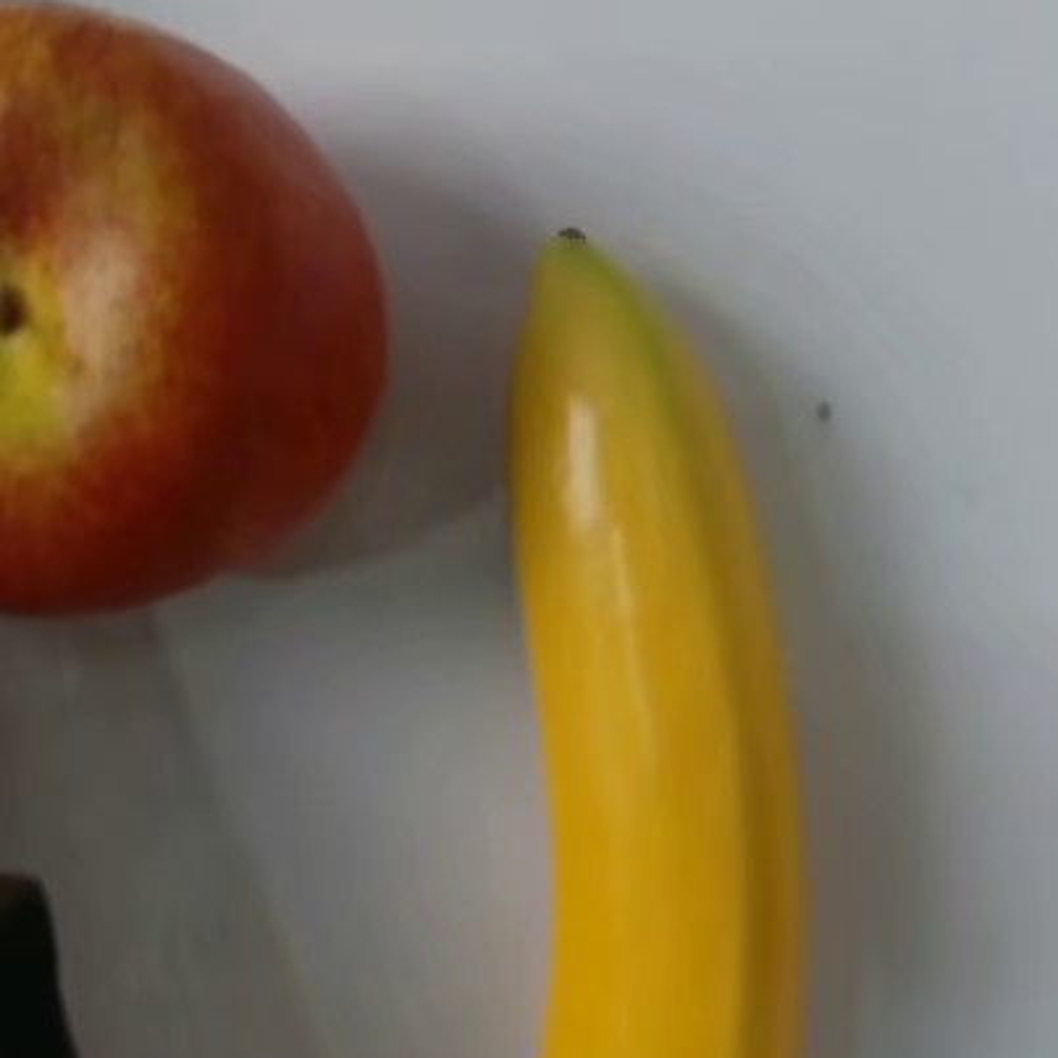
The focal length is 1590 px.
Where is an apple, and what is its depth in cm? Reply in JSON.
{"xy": [56, 305], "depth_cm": 18.5}
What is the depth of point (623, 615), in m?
0.213
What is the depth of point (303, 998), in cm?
27.8
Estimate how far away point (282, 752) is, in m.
0.275
